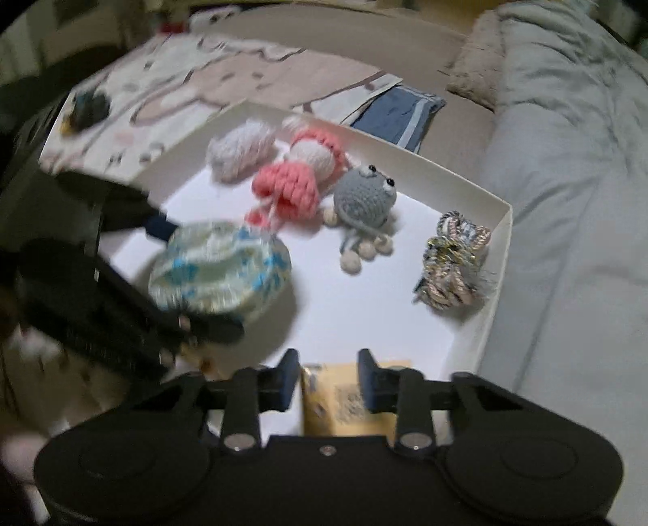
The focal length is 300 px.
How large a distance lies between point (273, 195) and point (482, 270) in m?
0.178

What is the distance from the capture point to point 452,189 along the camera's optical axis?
261 millimetres

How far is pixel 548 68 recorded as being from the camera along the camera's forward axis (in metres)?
0.300

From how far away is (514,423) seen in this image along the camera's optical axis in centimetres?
5.5

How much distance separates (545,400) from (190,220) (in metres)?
0.312

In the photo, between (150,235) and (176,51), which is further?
(176,51)

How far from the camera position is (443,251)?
229 mm

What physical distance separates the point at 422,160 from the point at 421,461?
0.265 metres

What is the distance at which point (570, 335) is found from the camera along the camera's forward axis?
13.6 centimetres

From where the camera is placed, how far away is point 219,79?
16.20 inches

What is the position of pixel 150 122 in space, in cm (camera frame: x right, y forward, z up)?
(-27.2, 34.9, 23.9)

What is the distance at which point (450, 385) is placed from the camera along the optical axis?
0.273 ft

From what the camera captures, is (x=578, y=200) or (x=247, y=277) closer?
(x=247, y=277)

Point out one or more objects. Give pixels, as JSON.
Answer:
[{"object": "small yellow packet", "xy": [344, 401]}]

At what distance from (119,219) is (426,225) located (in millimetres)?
256

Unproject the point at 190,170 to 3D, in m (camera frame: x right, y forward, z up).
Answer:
(-0.152, 0.285, 0.120)

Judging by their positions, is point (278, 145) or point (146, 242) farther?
point (278, 145)

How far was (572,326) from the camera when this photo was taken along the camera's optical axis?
139mm
